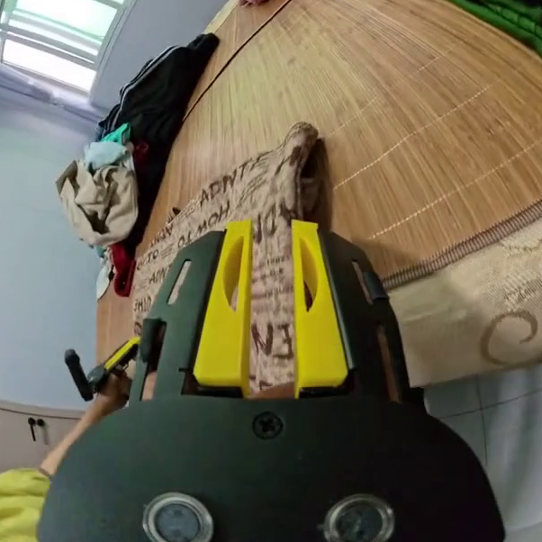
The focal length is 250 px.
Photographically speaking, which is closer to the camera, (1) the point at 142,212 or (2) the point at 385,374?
(2) the point at 385,374

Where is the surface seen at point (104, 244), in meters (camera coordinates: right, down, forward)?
(-0.602, -0.081, 0.792)

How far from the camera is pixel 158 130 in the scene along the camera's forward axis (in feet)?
2.268

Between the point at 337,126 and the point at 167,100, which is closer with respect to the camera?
the point at 337,126

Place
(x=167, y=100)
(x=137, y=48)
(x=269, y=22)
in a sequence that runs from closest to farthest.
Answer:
(x=269, y=22)
(x=167, y=100)
(x=137, y=48)

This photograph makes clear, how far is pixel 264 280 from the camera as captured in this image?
220 mm

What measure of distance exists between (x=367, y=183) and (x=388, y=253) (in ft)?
0.208

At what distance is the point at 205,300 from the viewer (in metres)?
0.081

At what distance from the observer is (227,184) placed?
13.11 inches

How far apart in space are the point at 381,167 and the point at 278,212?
9.7 cm

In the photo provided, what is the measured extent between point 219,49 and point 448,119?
880 millimetres

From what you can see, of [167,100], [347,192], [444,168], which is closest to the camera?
[444,168]

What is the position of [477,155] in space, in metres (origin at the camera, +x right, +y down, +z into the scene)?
(0.141, -0.073, 0.123)

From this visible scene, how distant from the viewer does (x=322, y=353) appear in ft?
0.227

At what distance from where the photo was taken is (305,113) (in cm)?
26.4

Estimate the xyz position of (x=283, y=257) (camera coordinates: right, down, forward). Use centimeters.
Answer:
(1.0, -1.1, 20.5)

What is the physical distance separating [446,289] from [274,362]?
0.138m

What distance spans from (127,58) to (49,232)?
157.6 cm

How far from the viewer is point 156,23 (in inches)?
45.65

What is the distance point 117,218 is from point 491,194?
91.3 cm

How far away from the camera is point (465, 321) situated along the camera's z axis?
12.8 centimetres

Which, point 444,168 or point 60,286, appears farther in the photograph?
point 60,286

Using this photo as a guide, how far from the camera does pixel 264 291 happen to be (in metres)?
0.218
